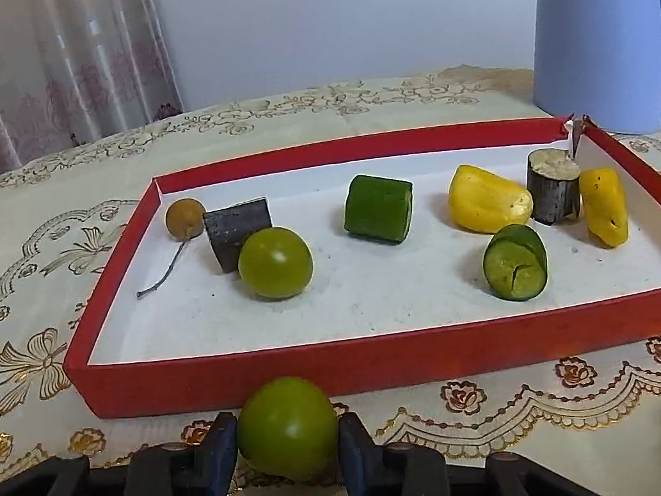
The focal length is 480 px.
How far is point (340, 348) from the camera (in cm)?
16.3
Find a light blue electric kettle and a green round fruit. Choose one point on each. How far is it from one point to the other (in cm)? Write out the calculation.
Light blue electric kettle: at (605, 61), depth ≈ 32.0 cm
Green round fruit: at (289, 422), depth ≈ 13.5 cm
Gap in the image plane ≈ 38.7 cm
Depth gap = 32.0 - 13.5 = 18.5 cm
Total distance = √(gap in the image plane² + depth gap²) = √(38.7² + 18.5²) = 42.9 cm
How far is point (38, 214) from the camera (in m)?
0.41
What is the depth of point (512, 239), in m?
0.20
